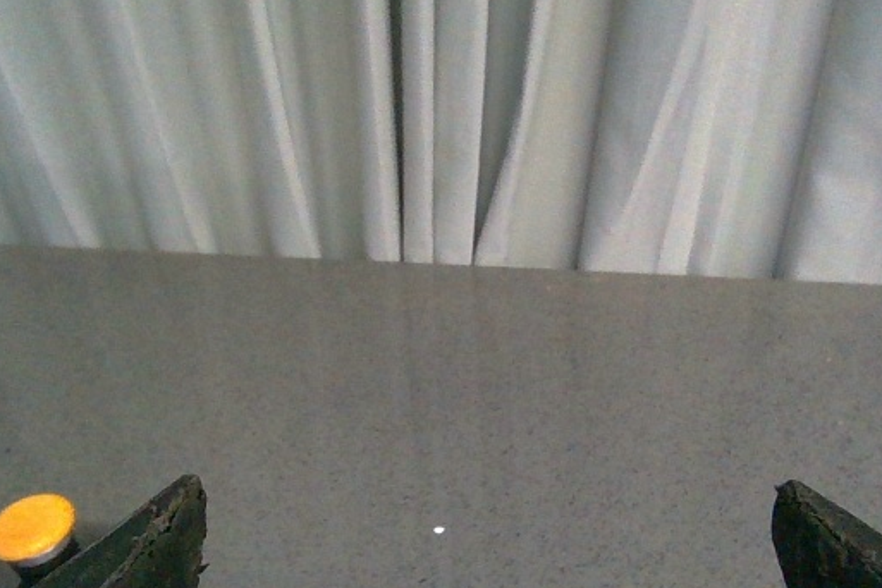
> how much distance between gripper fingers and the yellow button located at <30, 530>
around 0.289 meters
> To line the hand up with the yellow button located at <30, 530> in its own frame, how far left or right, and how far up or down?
left 0.192 meters, down 0.157 meters
